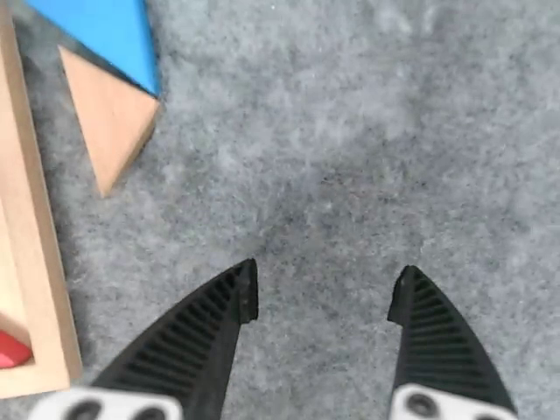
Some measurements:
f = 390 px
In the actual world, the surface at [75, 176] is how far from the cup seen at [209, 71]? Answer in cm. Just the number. cup not found
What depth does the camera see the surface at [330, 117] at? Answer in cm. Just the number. 13.3
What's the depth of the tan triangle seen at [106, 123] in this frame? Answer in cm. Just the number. 12.2
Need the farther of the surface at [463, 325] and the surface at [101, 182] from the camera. surface at [101, 182]
